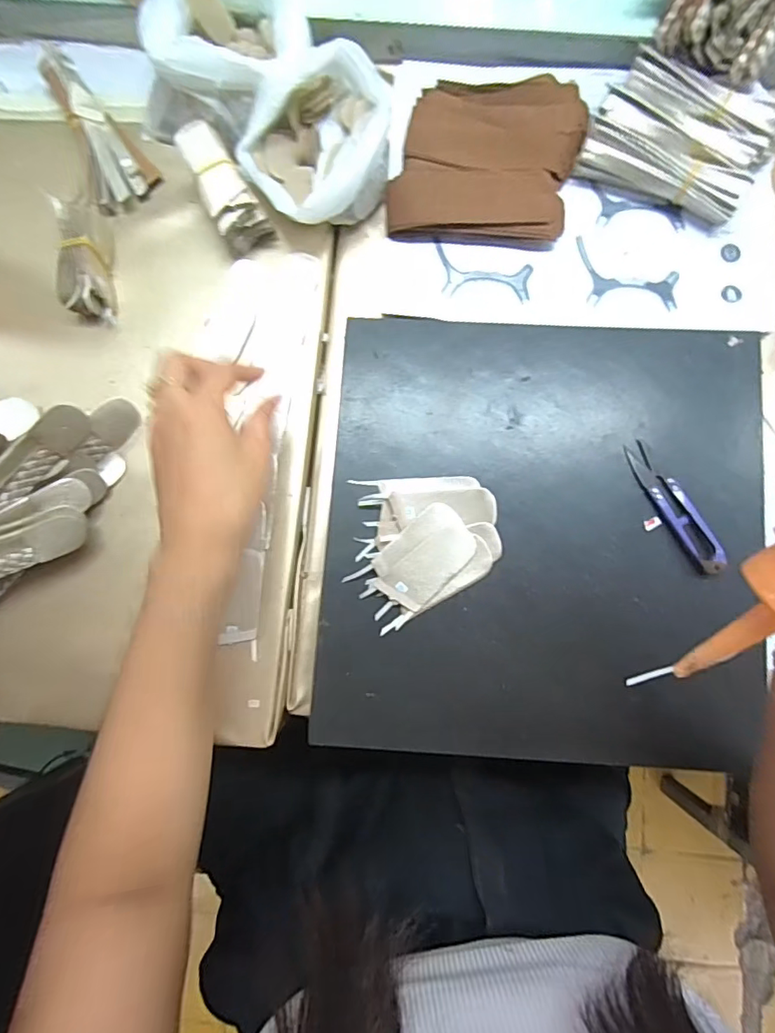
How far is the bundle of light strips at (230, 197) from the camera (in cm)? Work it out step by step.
Edge pixels: (184, 126), (257, 248)
Physical size ≈ 10.7 cm
Apparent size = √((257 - 184)² + (248 - 126)²) = 142 px
Focal length ≈ 510 px
Distance = focal length · physical size / apparent size = 510 · 10.7 / 142 = 38.4 cm
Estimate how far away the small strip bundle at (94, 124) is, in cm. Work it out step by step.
Edge pixels: (38, 62), (147, 198)
Physical size ≈ 13.7 cm
Apparent size = √((147 - 38)² + (198 - 62)²) = 174 px
Distance = focal length · physical size / apparent size = 510 · 13.7 / 174 = 40.2 cm
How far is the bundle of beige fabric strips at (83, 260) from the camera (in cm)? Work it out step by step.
Edge pixels: (80, 197), (88, 322)
Physical size ≈ 9.4 cm
Apparent size = √((88 - 80)² + (322 - 197)²) = 125 px
Distance = focal length · physical size / apparent size = 510 · 9.4 / 125 = 38.4 cm
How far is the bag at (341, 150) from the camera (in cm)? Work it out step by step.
Edge pixels: (335, 39), (335, 225)
Physical size ≈ 13.8 cm
Apparent size = 225 - 39 = 186 px
Distance = focal length · physical size / apparent size = 510 · 13.8 / 186 = 37.8 cm
